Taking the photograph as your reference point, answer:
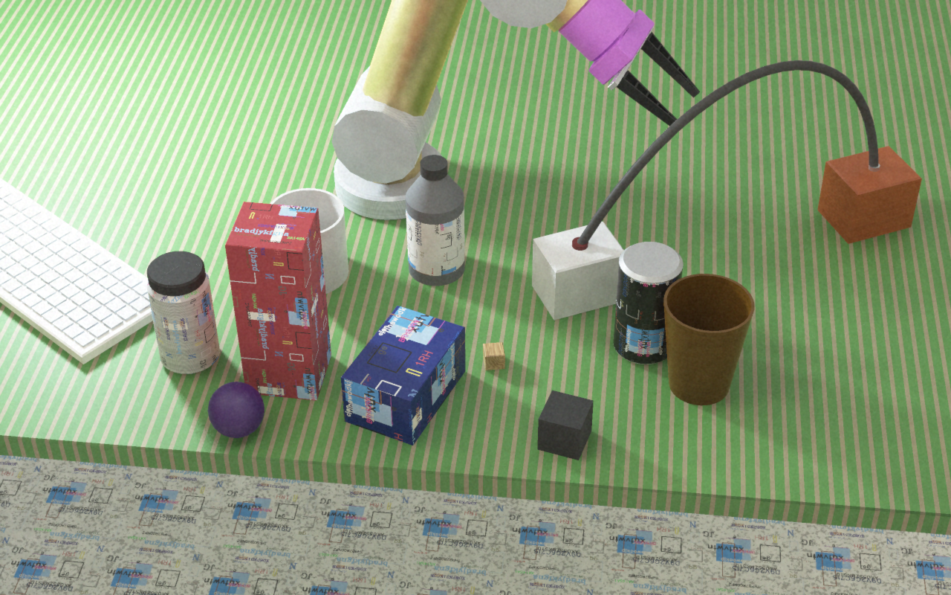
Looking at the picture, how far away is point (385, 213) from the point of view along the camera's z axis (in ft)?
6.071

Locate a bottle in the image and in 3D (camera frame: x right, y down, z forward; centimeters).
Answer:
(435,224), at (-4.4, -7.9, 171.3)

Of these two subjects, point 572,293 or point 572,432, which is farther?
point 572,293

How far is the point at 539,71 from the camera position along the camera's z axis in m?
2.107

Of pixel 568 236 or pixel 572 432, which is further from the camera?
pixel 568 236

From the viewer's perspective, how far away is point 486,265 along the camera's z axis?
70.76 inches

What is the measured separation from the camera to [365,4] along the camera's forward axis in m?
2.243

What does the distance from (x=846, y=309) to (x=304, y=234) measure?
2.041ft

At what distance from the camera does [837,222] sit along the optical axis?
1831 millimetres

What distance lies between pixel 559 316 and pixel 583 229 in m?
0.101

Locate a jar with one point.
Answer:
[183,312]

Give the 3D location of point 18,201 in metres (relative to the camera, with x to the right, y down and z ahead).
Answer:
(-0.547, -0.114, 1.869)

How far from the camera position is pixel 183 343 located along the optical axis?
5.341ft

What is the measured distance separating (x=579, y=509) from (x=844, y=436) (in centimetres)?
119.3

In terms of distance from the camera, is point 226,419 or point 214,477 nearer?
point 226,419

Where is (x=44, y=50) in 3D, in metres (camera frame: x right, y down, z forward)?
(-0.594, -0.340, 2.154)

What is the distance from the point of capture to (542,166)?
194.2 cm

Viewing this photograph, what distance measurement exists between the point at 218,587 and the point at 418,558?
340 mm

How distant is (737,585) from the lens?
102.94 inches
